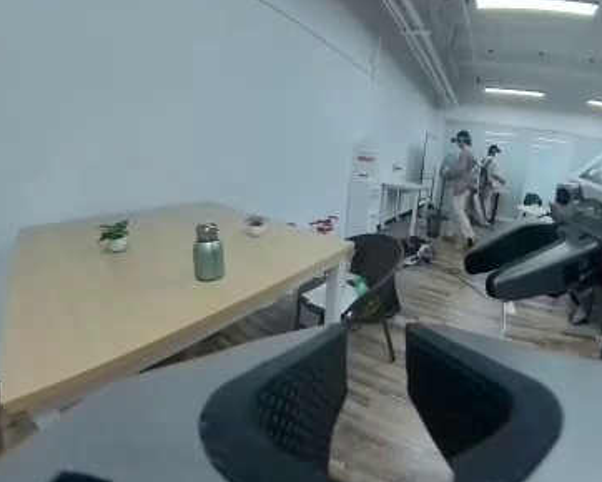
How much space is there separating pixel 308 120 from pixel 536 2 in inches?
101.97

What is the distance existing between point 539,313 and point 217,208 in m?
2.587

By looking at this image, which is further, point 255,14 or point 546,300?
point 546,300

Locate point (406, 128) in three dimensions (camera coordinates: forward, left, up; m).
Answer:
(3.963, -1.853, 2.046)

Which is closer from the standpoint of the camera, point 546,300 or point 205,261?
point 205,261

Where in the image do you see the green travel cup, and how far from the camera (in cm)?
(207, 255), 64.3 cm

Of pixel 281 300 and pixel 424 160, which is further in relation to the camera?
pixel 424 160

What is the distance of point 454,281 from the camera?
7.456 ft

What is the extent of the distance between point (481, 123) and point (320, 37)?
464.6 cm

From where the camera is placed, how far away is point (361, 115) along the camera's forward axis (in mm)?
2736

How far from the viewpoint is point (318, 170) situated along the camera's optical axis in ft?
7.912

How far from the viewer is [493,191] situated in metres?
4.041

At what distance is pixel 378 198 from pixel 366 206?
0.277 m

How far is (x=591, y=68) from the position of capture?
2.002 m

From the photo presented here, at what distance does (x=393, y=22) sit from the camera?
8.767ft

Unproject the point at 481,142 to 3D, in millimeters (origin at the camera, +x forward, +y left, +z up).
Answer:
(4352, -3989, 2192)

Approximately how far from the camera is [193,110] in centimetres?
136.5

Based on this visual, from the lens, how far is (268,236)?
1.018m

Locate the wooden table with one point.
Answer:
(97, 304)
